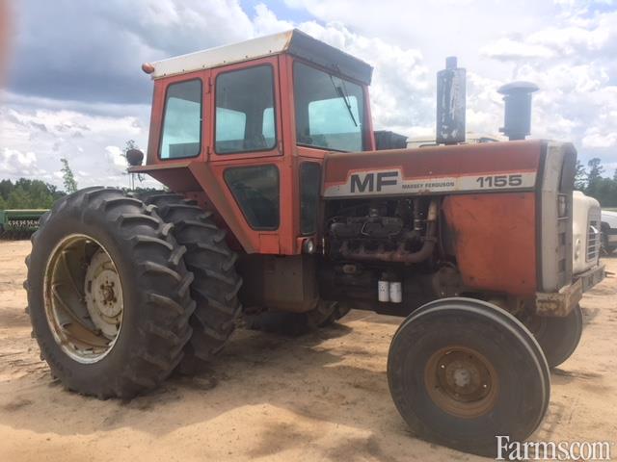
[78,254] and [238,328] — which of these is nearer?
[78,254]

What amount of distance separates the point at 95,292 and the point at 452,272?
2913 millimetres

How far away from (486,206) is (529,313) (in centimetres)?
120

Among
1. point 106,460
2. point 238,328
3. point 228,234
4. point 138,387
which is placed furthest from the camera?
point 238,328

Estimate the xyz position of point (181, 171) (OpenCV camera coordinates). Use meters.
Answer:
(-1.10, -0.52, 4.77)

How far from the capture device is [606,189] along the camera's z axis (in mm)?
40531

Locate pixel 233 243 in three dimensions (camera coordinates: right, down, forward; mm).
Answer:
(-633, 102, 4648)

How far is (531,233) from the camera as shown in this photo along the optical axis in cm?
358

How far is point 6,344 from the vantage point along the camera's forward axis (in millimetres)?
5590

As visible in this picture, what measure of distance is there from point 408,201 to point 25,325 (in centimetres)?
483

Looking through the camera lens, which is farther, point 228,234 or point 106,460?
point 228,234

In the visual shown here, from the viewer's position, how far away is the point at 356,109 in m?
5.06

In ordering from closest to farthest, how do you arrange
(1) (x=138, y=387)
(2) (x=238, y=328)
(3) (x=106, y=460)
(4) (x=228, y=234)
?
1. (3) (x=106, y=460)
2. (1) (x=138, y=387)
3. (4) (x=228, y=234)
4. (2) (x=238, y=328)

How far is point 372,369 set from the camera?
15.4 feet

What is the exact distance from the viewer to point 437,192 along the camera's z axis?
3.91m

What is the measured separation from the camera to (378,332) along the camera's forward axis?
5.95 metres

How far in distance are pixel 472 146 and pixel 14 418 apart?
11.9 ft

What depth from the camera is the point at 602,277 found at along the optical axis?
14.8 ft

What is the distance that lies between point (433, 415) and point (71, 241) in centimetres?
302

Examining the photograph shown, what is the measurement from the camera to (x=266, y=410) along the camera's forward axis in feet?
12.5

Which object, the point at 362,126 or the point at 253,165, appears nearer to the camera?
the point at 253,165

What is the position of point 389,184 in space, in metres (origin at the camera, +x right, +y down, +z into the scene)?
(0.61, -0.35, 4.11)

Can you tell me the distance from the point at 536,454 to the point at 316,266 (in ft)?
7.07
